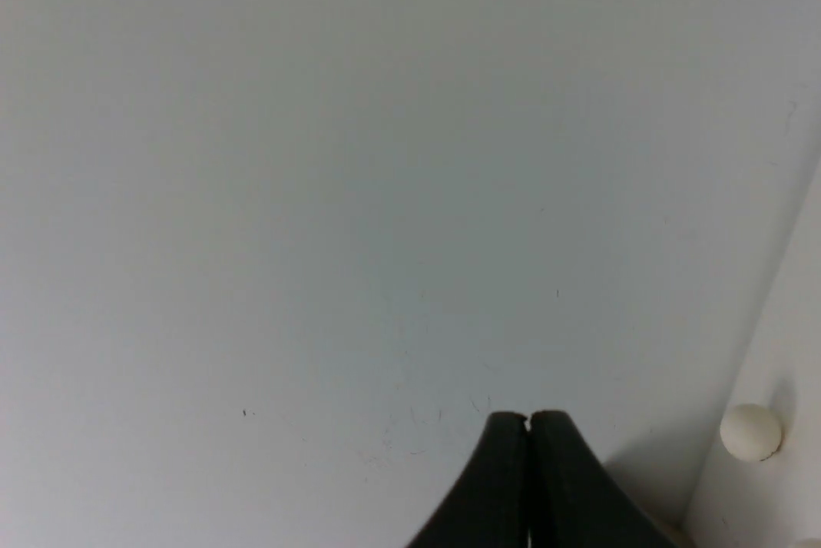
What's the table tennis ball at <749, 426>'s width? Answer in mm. Roughly 42 mm.
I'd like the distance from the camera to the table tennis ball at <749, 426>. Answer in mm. The table tennis ball at <749, 426> sits about 487 mm away.
